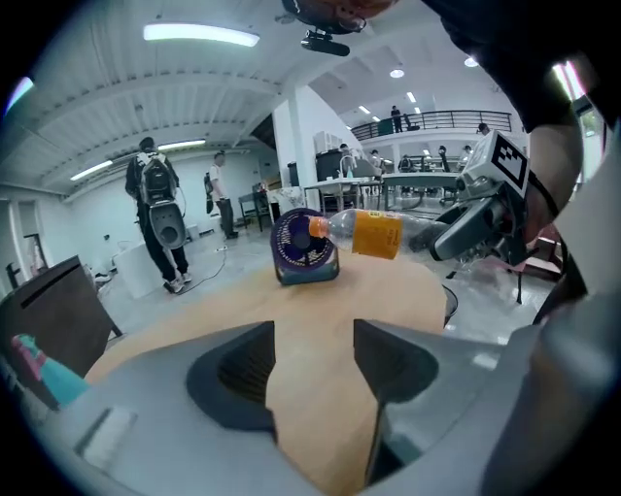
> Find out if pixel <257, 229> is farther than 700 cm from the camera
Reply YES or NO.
NO
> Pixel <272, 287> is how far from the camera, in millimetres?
377
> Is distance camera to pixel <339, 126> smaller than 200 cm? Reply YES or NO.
NO
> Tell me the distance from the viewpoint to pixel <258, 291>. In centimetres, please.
36.6
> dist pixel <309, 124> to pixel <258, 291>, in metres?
2.785
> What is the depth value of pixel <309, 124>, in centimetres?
206.0
